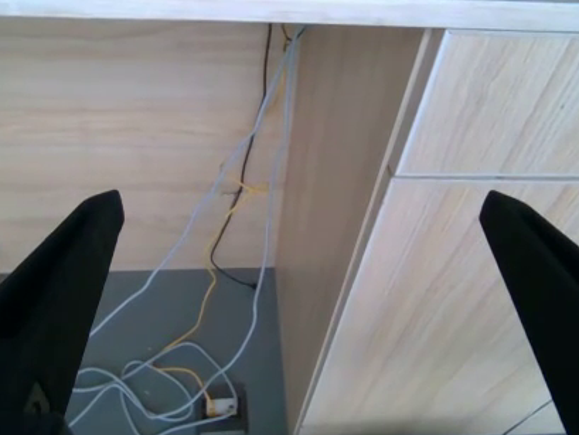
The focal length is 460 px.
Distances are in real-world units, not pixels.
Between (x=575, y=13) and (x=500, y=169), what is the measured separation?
0.131 meters

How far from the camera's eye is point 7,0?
26.1cm

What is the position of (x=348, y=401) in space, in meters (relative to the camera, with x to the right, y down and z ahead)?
(0.098, 0.304, 0.780)

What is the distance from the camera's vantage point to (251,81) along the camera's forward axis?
887mm

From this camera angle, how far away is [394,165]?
1.289 ft

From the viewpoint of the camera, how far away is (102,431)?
3.356ft

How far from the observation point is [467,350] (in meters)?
0.666

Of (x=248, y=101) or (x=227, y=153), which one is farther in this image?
(x=227, y=153)

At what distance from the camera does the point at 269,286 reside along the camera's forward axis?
1269 millimetres

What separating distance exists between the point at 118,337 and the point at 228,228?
1.248ft

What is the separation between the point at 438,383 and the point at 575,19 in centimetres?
58.4

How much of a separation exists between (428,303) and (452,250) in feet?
0.341

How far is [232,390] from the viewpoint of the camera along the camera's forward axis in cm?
109.2

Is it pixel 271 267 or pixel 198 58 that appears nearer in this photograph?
pixel 198 58

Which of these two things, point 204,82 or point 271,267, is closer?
point 204,82

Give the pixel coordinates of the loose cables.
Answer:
[201, 371]

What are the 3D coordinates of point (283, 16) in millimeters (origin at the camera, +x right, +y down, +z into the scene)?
(-3, -118, 285)

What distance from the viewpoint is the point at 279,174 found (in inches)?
41.78
